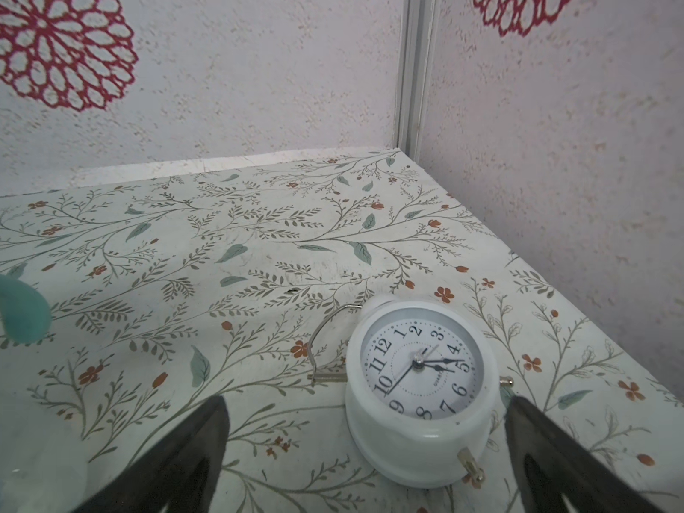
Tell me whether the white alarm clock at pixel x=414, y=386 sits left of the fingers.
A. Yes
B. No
B. No
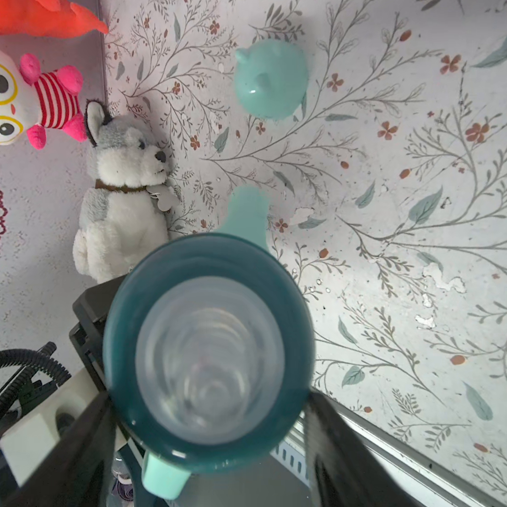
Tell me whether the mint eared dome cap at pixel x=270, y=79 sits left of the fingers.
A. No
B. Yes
A. No
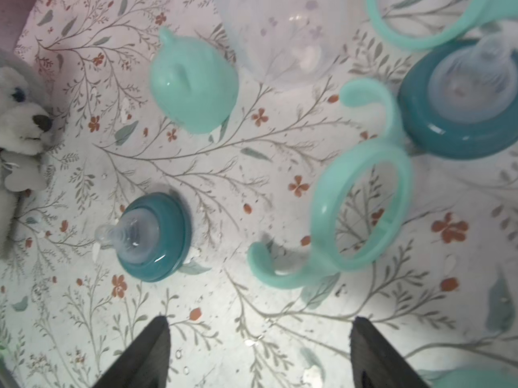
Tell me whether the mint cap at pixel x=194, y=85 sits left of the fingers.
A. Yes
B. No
A. Yes
